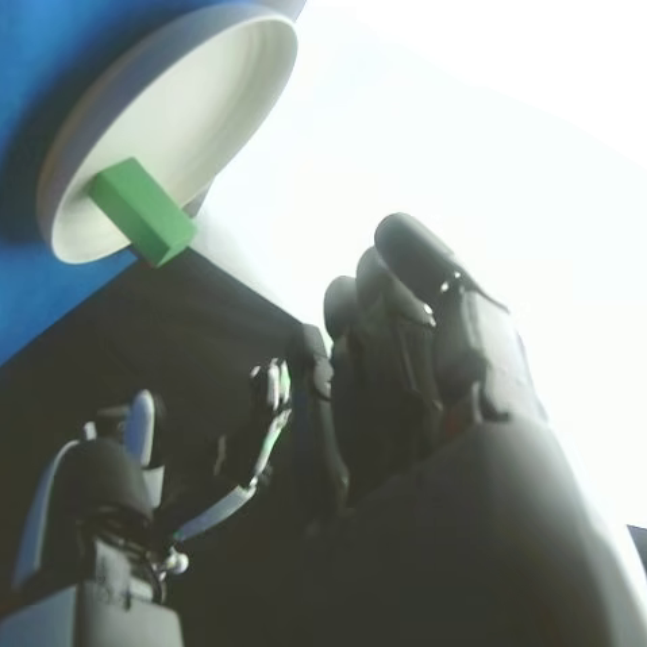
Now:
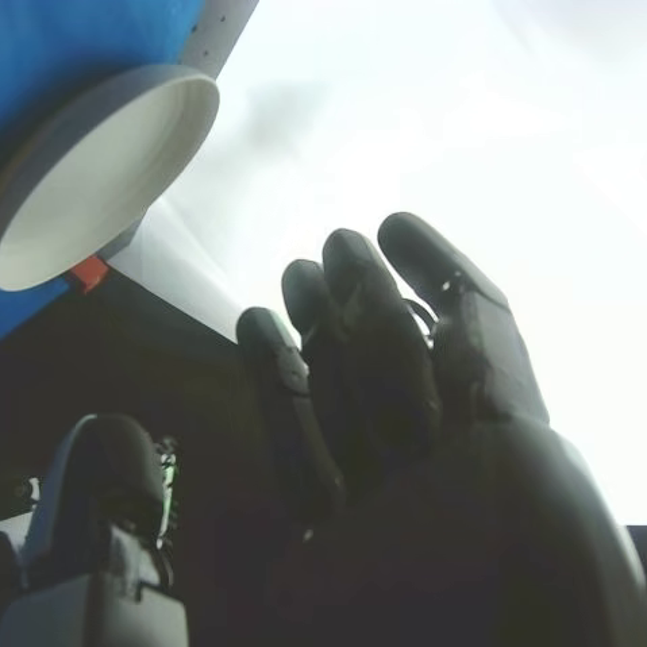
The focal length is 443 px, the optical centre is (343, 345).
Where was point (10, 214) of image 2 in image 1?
[69, 177]
